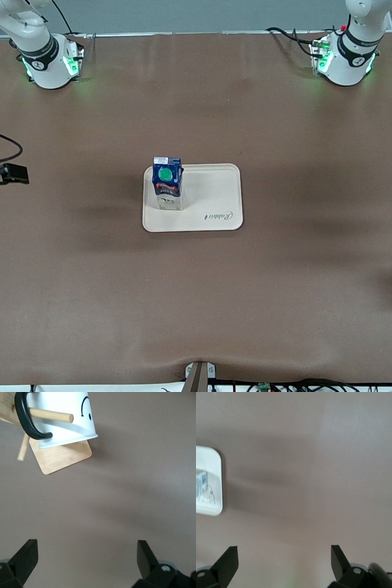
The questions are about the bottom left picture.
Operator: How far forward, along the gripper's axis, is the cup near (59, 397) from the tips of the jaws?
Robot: About 2.3 in along the axis.
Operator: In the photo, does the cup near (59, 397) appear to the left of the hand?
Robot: Yes
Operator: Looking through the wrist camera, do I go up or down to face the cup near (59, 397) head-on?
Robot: The answer is up.
